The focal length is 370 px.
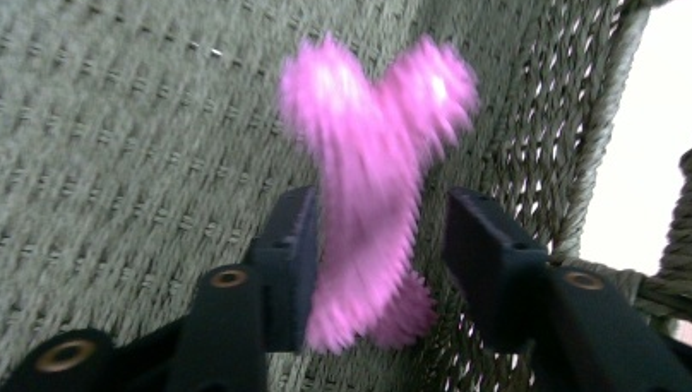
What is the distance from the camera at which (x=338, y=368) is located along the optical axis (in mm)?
175

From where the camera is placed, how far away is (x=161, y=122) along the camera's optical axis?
0.537 ft

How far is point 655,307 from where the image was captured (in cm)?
7.0

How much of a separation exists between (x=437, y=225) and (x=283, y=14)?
123 millimetres

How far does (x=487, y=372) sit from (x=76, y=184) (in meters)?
0.175

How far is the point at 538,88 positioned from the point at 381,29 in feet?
0.249

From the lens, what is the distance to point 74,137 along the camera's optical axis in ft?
0.522

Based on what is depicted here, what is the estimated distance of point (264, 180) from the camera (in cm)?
16.9

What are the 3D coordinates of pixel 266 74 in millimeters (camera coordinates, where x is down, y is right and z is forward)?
(-55, -36, 168)

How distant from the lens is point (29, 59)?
15.6cm

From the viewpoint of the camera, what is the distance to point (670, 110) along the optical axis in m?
0.207

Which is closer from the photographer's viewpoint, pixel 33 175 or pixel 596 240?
pixel 33 175

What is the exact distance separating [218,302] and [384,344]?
0.133 meters

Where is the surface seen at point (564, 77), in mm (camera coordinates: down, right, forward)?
(-45, 83, 139)

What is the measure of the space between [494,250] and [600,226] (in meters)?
0.166

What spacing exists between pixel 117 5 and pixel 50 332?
14.2cm

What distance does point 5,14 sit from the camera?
0.153m

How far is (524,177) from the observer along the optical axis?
14.6 centimetres

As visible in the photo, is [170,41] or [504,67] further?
[504,67]

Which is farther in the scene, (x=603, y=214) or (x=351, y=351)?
(x=603, y=214)

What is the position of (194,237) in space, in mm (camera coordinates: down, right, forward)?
(18, -67, 165)
